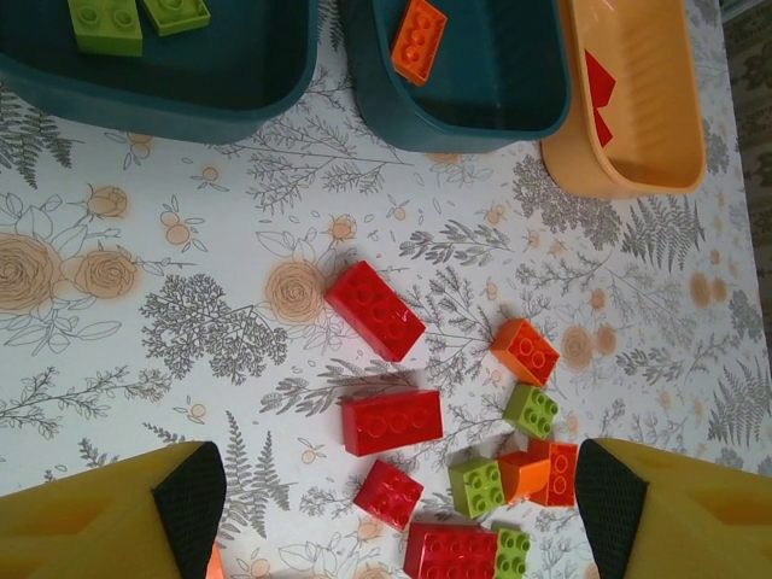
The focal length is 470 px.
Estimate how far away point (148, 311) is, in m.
0.260
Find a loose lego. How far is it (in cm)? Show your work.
Location: (392, 421)
Opposite edges: (342, 429), (440, 416)
Apparent size = √((440 − 342)² + (429 − 416)²) = 99 px
Real size ≈ 6.6 cm
Depth = focal length × real size ÷ apparent size = 470 × 6.6 ÷ 99 = 31.3 cm
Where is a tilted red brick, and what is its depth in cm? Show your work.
Location: (374, 310)
Opposite edges: (340, 275), (410, 347)
Apparent size = √((410 − 340)² + (347 − 275)²) = 100 px
Real size ≈ 6.7 cm
Depth = focal length × real size ÷ apparent size = 470 × 6.7 ÷ 100 = 31.5 cm
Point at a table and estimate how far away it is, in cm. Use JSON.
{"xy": [144, 361], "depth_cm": 25.6}
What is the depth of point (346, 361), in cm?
31.3
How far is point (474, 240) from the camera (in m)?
0.376
